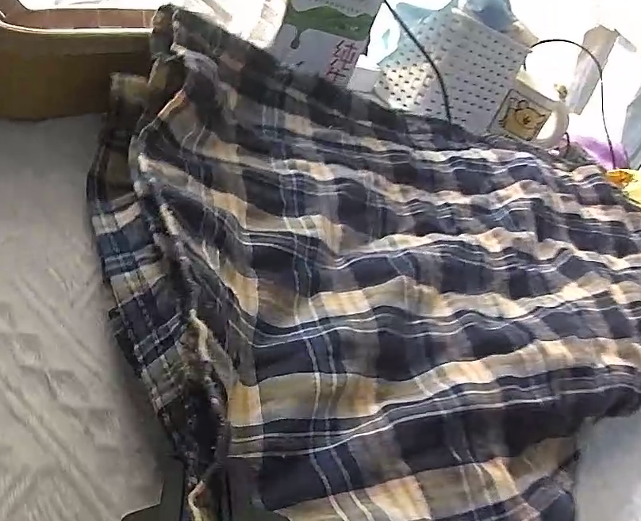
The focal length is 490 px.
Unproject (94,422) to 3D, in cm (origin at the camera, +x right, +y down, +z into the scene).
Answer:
(-6.7, 4.8, 12.8)

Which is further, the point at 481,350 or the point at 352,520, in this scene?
the point at 481,350

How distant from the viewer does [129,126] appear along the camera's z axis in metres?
0.220

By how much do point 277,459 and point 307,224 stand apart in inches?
4.49

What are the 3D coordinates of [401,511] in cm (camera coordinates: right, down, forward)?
(2.9, 7.7, 13.9)

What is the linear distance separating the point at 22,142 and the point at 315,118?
167mm

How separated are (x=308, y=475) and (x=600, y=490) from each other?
0.621 feet

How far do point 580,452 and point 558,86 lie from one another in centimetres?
42.4

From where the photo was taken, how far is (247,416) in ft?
0.457

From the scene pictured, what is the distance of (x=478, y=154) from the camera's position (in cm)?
34.4

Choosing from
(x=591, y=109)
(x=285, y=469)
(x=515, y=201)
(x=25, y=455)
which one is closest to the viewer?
(x=25, y=455)

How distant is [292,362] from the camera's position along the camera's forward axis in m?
0.163

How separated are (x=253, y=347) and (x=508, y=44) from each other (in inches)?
14.18

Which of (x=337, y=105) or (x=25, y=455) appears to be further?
(x=337, y=105)

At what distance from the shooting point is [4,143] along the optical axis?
0.199m

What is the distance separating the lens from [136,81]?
228 millimetres

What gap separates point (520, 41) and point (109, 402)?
0.419m

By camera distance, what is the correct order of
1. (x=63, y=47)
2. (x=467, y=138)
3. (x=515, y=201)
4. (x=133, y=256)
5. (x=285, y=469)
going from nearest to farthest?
1. (x=285, y=469)
2. (x=133, y=256)
3. (x=63, y=47)
4. (x=515, y=201)
5. (x=467, y=138)

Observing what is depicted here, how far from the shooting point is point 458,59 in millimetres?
370

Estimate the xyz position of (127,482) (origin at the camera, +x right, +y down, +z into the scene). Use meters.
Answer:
(-0.054, 0.063, 0.119)

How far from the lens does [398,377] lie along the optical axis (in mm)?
184

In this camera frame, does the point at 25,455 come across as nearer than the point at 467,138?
Yes

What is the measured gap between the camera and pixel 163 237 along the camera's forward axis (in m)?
0.173
